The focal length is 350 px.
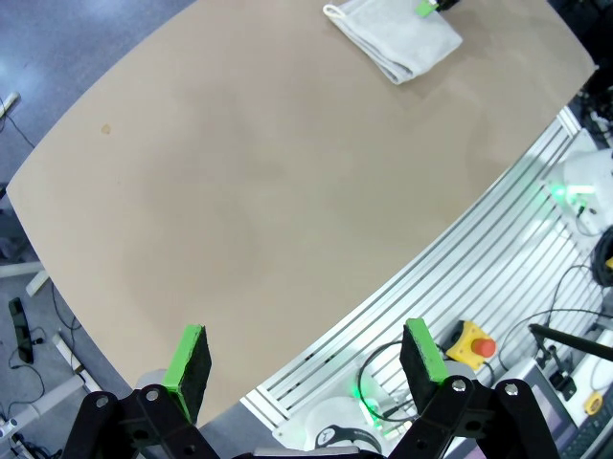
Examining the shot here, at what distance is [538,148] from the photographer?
2.218 ft

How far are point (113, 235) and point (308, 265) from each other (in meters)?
0.325

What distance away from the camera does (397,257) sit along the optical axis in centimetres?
52.8

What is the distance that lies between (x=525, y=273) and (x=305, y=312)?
1.715 ft

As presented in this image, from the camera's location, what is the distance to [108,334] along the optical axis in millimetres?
515

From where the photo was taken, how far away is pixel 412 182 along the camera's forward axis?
52.8 cm

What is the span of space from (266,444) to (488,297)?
50.67 inches

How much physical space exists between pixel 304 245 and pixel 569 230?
0.668m

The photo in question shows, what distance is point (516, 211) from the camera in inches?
26.58

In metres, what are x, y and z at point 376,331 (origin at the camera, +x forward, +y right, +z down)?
(0.666, 0.142, 0.189)

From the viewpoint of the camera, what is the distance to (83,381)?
1332 millimetres

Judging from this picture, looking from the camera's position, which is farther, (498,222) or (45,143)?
(498,222)

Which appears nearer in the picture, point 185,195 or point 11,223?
point 185,195

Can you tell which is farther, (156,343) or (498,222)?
(498,222)

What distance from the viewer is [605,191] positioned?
55.6 cm

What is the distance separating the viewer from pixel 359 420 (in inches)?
22.50

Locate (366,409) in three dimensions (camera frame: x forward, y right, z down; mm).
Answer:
(620, 120, 341)

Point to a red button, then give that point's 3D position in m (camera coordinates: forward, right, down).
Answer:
[482, 342], at (0.583, 0.337, 0.203)
